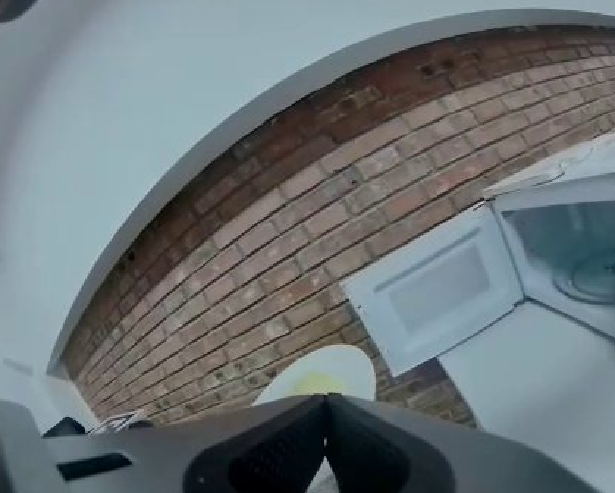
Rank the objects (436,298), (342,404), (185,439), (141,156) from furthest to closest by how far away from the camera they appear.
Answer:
(141,156), (436,298), (342,404), (185,439)

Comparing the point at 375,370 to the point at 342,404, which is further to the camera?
the point at 375,370

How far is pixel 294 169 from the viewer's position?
0.583 m

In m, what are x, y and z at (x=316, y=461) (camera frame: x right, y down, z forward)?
(0.002, 0.105, 0.079)

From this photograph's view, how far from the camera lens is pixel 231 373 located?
0.640 m

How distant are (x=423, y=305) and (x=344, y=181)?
35.3 centimetres

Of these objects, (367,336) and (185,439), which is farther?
(367,336)

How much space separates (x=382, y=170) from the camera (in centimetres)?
53.6

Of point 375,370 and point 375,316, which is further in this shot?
point 375,370

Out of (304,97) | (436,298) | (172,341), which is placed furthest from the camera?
(172,341)

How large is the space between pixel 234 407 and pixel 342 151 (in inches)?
34.57

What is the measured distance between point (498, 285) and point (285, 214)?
537 millimetres

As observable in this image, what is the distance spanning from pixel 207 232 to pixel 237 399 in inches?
22.10

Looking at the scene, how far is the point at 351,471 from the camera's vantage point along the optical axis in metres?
0.066

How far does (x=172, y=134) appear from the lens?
481mm

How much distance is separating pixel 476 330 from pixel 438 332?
93 mm

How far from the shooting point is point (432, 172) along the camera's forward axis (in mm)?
508

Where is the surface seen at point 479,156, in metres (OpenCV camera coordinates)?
(0.439, -0.256, 0.479)

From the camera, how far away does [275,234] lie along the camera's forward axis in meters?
0.595

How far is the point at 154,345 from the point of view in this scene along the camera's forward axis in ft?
2.343

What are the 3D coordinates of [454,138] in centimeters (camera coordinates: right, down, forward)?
(37.1, -29.7, 49.5)

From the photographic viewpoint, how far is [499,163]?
467mm

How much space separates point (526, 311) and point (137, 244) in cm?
114.5
